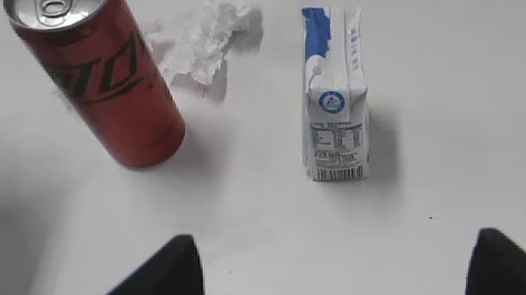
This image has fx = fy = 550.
**where's the can at (68,11) from the tool tip, lateral vertical and depth**
left 129 millimeters, up 29 millimeters and forward 180 millimeters

**Does the tissue at (187,43) lie left or right of the jaws?**
left

**Range to the tissue at (187,43)?**
425 millimeters

